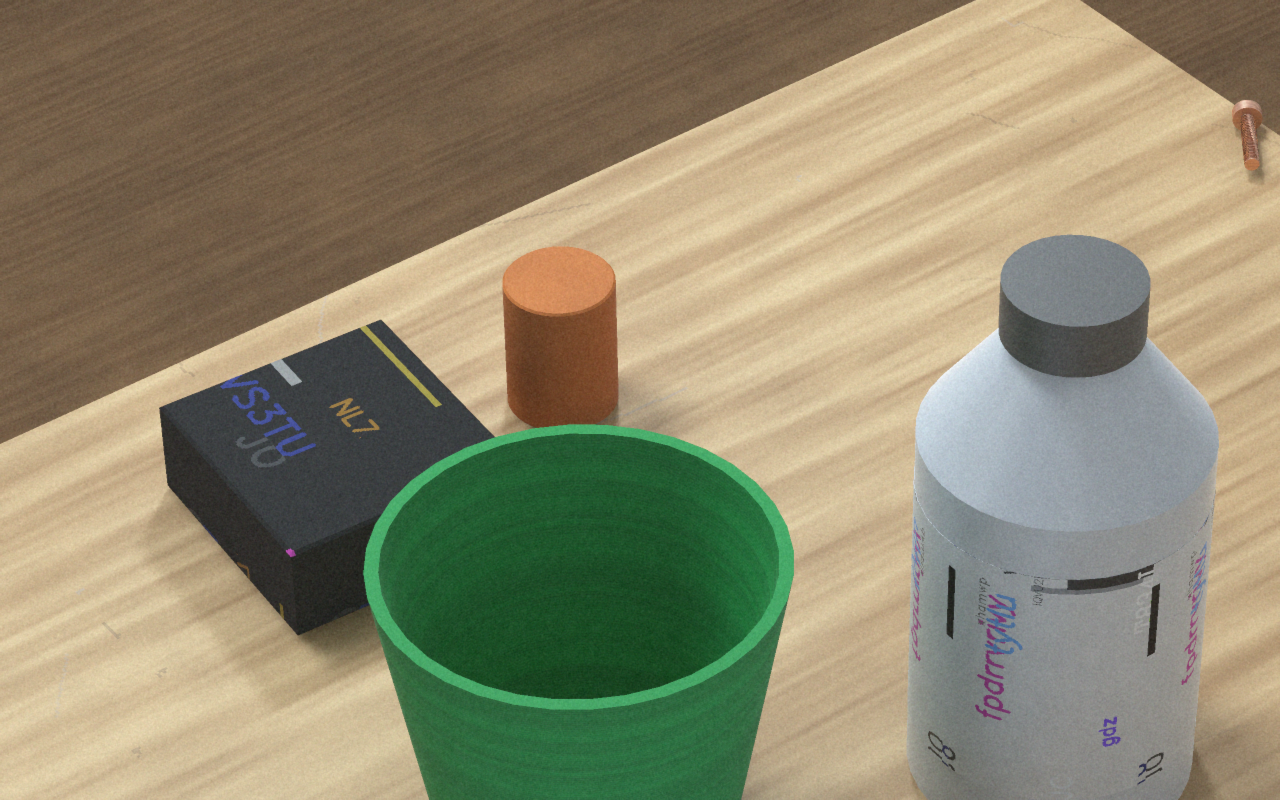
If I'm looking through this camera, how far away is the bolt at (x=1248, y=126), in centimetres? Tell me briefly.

About 115.8 cm.

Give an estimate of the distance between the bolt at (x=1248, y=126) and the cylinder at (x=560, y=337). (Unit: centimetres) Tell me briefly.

It's about 20.8 cm.

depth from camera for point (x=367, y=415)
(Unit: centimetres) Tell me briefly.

It's 104.4 cm away.

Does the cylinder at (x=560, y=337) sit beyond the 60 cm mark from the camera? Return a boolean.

true

